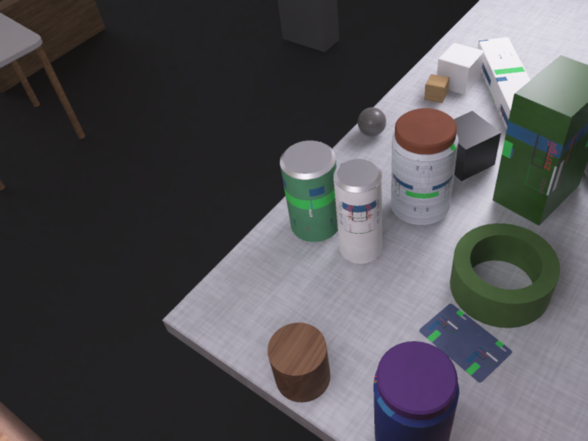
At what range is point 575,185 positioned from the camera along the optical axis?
756 millimetres

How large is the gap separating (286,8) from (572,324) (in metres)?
2.31

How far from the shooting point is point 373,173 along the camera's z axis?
2.092 feet

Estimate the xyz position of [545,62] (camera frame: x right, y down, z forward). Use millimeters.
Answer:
(412, -259, 958)

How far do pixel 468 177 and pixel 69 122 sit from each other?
2.16 metres

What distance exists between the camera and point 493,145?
78.2 cm

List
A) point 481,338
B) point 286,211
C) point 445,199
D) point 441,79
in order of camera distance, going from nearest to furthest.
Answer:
point 481,338
point 445,199
point 286,211
point 441,79

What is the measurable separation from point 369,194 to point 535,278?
218 millimetres

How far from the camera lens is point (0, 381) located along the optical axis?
171.8 cm

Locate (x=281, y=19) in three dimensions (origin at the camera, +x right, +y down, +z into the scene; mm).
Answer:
(-60, -935, 2721)

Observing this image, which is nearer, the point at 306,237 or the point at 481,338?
the point at 481,338

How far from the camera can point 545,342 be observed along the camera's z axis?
628 mm

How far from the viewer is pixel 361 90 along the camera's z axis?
8.096 ft

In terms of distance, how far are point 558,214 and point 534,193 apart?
0.06 m

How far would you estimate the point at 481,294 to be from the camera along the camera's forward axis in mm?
621

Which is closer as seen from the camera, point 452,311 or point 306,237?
point 452,311

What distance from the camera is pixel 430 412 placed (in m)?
0.46
